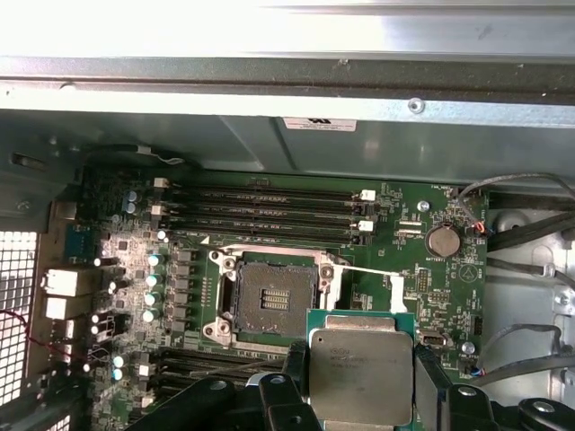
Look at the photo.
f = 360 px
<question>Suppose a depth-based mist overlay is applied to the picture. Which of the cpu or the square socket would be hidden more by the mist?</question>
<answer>the square socket</answer>
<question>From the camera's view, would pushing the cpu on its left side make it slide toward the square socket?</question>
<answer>no</answer>
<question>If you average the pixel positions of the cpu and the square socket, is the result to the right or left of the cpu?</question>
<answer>left</answer>
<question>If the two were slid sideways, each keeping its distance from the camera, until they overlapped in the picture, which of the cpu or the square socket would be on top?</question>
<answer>the cpu</answer>
